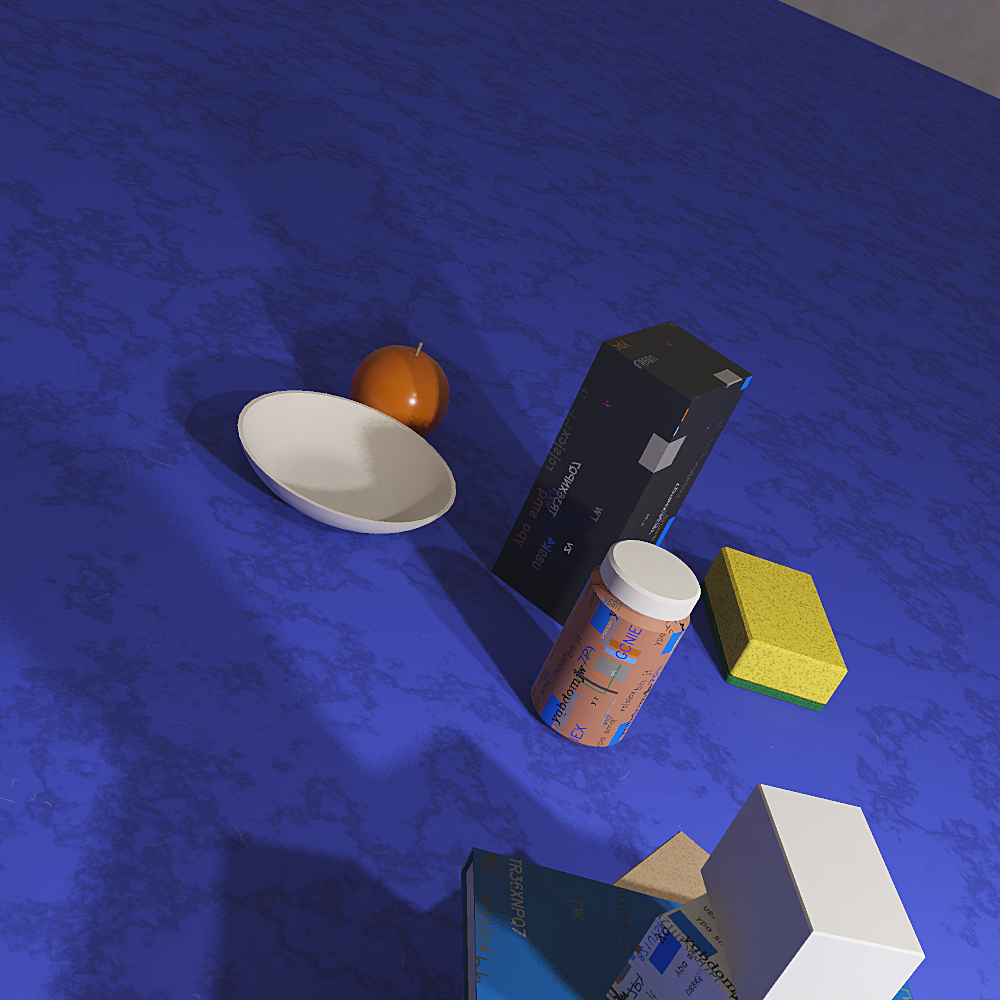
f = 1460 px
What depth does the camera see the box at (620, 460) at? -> roughly 87.8 centimeters
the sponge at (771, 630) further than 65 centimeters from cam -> yes
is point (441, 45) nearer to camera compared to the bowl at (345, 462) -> no
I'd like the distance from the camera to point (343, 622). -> roughly 84.3 centimeters
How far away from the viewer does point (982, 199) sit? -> roughly 262.4 centimeters
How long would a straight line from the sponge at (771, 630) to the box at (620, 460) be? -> roughly 16.8 centimeters
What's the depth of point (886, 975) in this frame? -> roughly 50.0 centimeters
